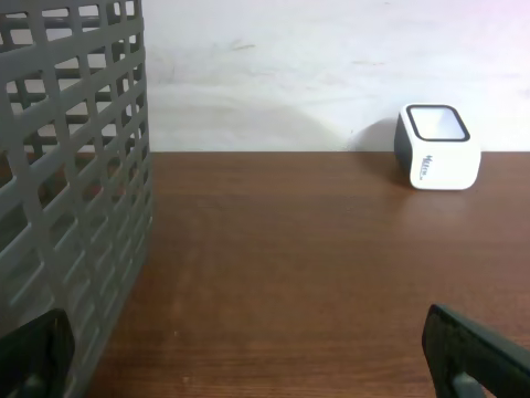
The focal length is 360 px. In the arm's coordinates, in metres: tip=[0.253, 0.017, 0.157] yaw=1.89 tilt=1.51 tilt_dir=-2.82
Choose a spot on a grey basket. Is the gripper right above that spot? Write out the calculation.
Grey basket: at (0, 84)
Where the gripper would land: below the picture
Error right in the picture ≈ -0.089 m
Error up in the picture ≈ 0.067 m
Picture right, in the arm's axes = (cos(yaw), sin(yaw)) = (cos(1.89), sin(1.89)) = (-0.314, 0.949)
Picture up, in the arm's axes = (-sin(yaw), cos(yaw)) = (-0.949, -0.314)
Move = error right × picture right + error up × picture up = -0.089 × (-0.314, 0.949) + 0.067 × (-0.949, -0.314) = (-0.036, -0.105) m
New position = tip + move = (0.253, 0.017) + (-0.036, -0.105) = (0.217, -0.088) m
Distance to move = √((-0.036)² + (-0.105)²) = 0.111 m
Lined up (within 0.02 m)? 0.111 ≥ 0.02, so no
